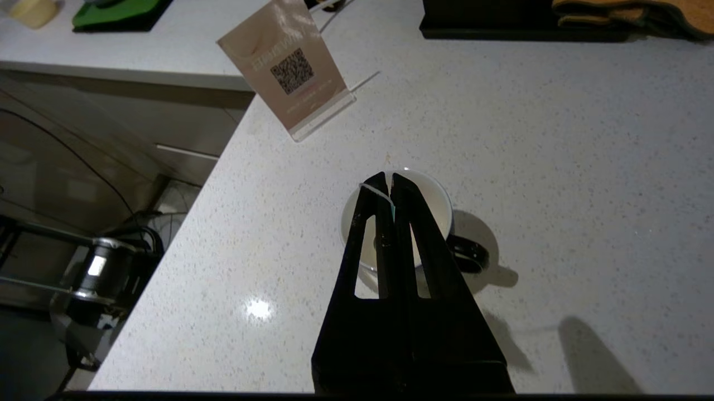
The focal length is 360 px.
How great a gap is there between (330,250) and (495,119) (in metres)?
0.233

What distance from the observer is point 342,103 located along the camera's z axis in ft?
1.589

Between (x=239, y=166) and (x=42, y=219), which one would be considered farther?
(x=42, y=219)

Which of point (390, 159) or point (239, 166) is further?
point (239, 166)

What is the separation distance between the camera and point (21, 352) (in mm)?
1343

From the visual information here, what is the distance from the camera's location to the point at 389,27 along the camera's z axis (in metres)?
0.522

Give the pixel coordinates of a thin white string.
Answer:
[382,195]

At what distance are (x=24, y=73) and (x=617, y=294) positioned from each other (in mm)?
1456

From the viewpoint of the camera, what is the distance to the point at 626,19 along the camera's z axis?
14.73 inches

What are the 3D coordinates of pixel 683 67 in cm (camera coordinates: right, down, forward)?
(32.2, -13.8, 35.7)

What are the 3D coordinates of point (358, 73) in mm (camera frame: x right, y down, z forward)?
(1, -183, 501)

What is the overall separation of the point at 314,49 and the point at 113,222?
1.506m

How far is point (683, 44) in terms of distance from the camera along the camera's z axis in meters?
0.368

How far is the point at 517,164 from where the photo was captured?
1.219ft

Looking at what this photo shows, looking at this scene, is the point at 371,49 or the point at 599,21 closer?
the point at 599,21

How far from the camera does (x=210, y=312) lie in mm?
412

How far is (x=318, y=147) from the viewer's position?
1.527 ft

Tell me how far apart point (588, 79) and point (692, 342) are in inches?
10.43
